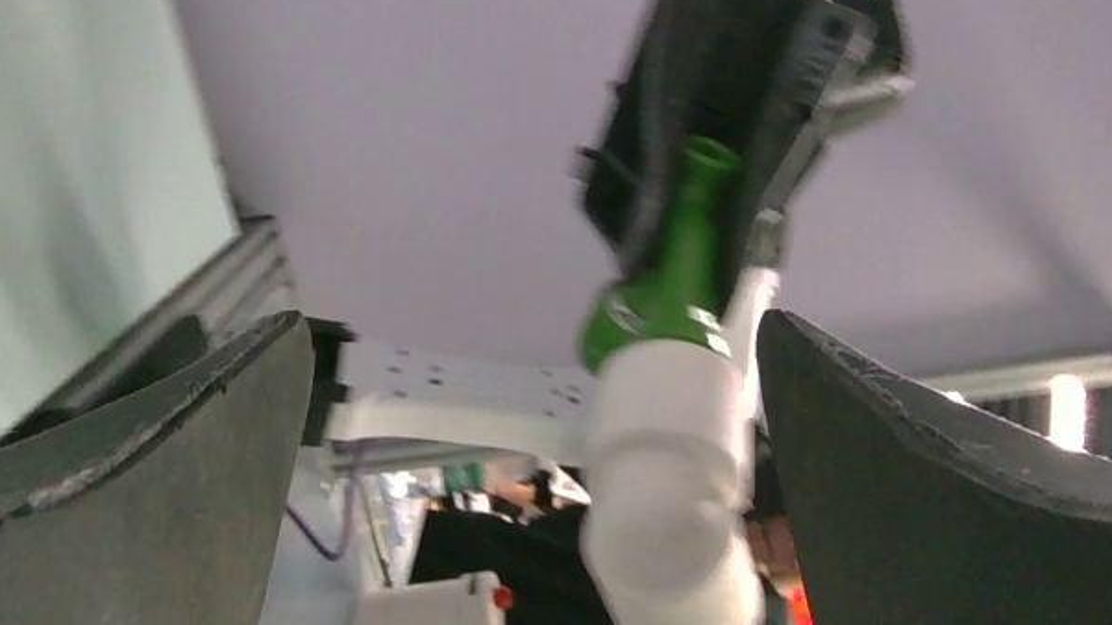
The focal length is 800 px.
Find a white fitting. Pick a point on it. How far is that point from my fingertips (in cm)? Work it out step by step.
Where the fingertips would meet: pixel (534, 322), depth ≈ 14.9 cm
White fitting: pixel (670, 442), depth ≈ 17.2 cm
Forward = object depth - fingertip depth = 17.2 - 14.9 = 2.3 cm
Right of the fingertips ≈ 2.9 cm
Down from the fingertips ≈ 2.9 cm
Distance = √(forward² + right² + down²) = √(2.3² + 2.9² + 2.9²) = 4.7 cm
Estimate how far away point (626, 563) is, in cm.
17.1
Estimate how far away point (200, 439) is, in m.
0.10
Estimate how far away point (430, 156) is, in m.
0.84
